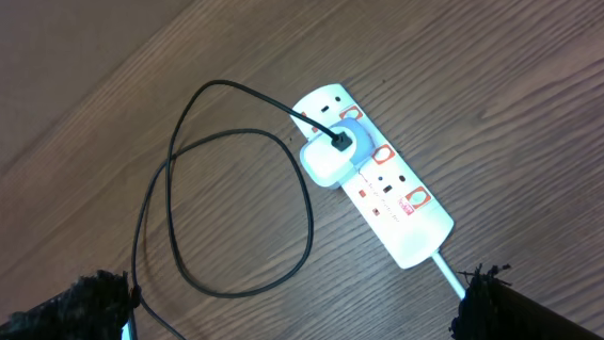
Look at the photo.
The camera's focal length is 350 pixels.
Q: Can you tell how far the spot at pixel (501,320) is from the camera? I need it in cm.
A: Approximately 8.0 cm.
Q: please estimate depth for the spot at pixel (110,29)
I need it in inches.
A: It's 18.6 in away.
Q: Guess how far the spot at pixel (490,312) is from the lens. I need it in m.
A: It's about 0.084 m away.
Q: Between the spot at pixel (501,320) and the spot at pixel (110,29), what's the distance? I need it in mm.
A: It's about 552 mm.
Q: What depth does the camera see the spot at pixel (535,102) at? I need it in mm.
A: Close to 330 mm.
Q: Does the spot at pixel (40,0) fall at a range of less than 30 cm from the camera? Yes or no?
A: no
